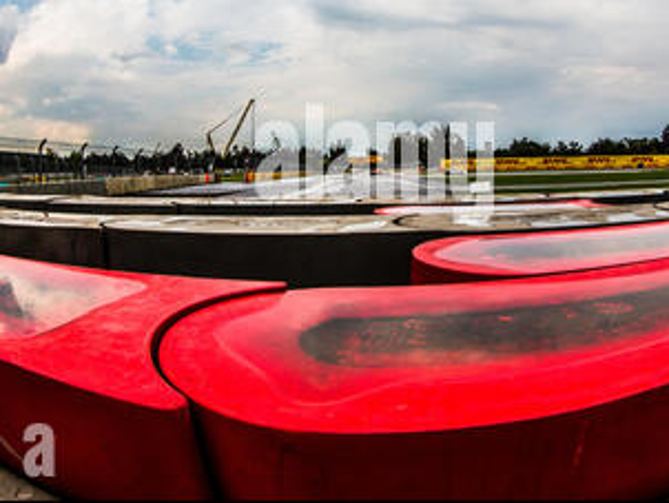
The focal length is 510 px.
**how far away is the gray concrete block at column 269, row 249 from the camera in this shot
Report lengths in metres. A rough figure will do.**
2.49 metres

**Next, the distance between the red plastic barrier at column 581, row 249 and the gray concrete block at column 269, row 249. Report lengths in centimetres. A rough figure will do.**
144 centimetres

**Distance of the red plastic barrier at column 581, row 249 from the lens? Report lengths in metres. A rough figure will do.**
2.20 metres

